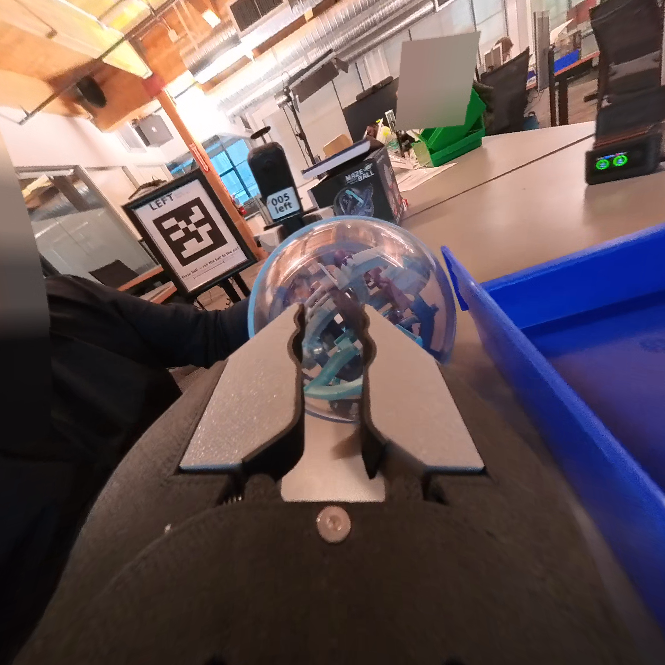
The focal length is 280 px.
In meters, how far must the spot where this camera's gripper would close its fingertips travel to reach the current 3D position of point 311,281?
0.03

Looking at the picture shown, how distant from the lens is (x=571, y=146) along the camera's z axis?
0.61m

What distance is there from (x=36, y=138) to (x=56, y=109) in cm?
66.0

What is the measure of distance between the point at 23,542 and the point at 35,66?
5.91 m

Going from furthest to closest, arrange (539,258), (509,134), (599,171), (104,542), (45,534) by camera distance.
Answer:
1. (509,134)
2. (599,171)
3. (539,258)
4. (45,534)
5. (104,542)

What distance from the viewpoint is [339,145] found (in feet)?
5.79

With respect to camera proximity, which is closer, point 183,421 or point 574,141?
point 183,421

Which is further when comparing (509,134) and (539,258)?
(509,134)

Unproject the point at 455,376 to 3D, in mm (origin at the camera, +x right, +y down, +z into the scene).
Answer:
(39, 14, 89)

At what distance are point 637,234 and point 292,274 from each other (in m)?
0.27

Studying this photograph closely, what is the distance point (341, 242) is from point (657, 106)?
0.53 m

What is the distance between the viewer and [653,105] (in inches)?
14.72

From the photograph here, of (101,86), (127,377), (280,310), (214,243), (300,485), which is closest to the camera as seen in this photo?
(280,310)

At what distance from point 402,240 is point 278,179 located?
0.24 meters

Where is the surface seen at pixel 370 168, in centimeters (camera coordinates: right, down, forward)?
(8.2, -35.2, 60.0)

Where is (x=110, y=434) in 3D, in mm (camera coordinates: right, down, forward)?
(-264, 122, 332)

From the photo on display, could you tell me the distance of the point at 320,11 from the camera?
15.965 feet

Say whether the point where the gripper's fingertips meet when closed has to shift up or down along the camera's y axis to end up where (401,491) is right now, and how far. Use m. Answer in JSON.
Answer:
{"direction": "down", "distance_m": 0.047}

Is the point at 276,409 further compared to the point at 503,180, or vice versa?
the point at 503,180

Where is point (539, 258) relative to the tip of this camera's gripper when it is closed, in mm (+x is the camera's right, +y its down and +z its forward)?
(246, -74, 178)

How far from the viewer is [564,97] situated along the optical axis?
3303 millimetres

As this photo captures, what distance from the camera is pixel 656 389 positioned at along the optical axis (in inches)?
6.63

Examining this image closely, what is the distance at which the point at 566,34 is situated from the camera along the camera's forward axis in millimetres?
3263

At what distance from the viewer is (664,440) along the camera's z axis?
0.487 feet

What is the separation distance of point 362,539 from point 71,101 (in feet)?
21.60

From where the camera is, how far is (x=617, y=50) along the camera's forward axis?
1.89m

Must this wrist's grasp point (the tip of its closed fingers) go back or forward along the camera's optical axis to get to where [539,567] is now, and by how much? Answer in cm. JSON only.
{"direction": "back", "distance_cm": 10.8}
